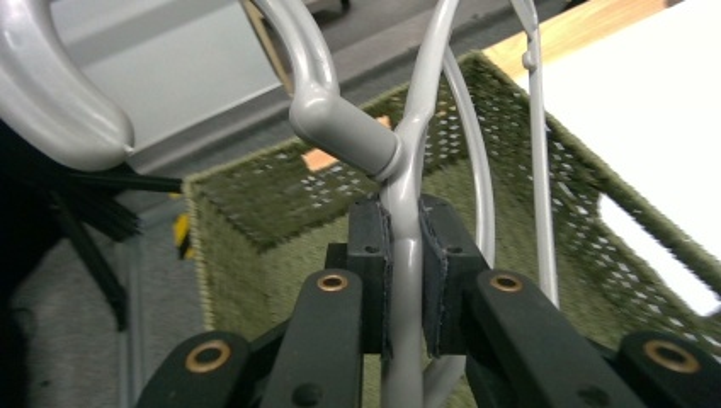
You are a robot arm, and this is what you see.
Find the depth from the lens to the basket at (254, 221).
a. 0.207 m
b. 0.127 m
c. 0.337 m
c

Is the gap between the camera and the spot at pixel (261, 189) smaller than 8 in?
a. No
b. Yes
a

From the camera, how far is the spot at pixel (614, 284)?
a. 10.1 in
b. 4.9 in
a

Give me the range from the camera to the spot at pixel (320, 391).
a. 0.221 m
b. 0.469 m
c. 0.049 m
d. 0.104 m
c

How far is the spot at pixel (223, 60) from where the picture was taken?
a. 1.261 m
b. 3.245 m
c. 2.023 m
a

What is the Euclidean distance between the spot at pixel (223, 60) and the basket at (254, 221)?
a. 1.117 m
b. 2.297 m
a

